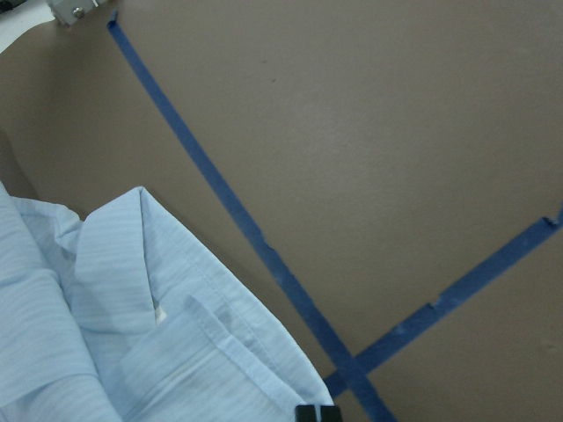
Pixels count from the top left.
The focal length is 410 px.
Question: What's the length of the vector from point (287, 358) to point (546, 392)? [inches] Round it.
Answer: Close to 4 in.

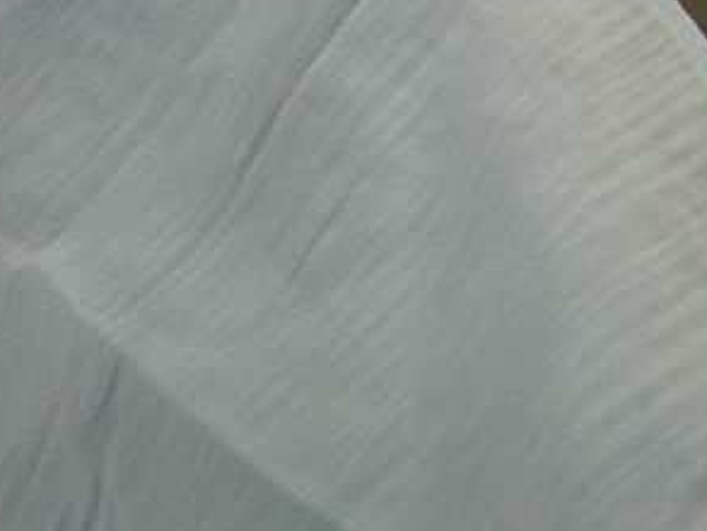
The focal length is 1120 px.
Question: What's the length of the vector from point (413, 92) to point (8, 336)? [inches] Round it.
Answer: Close to 5 in.

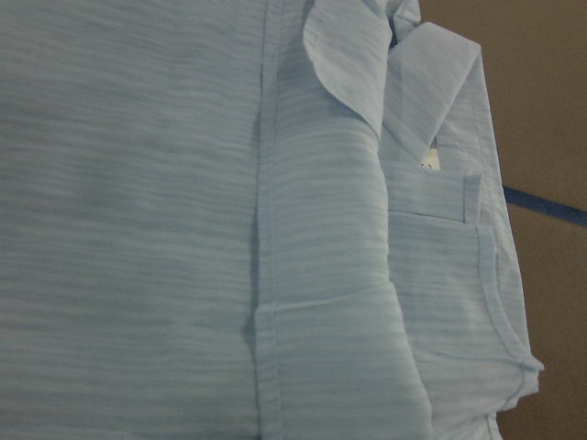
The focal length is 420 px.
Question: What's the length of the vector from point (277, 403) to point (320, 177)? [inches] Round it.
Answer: Close to 4 in.

